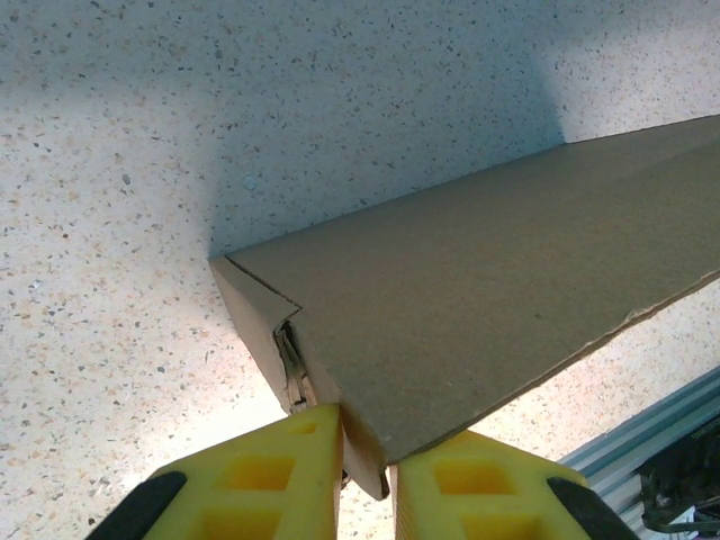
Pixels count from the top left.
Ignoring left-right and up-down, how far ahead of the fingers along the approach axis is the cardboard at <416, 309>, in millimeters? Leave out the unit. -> 28
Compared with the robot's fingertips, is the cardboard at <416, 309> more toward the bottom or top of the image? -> top
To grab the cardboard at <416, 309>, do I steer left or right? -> right
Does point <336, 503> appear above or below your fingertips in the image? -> below
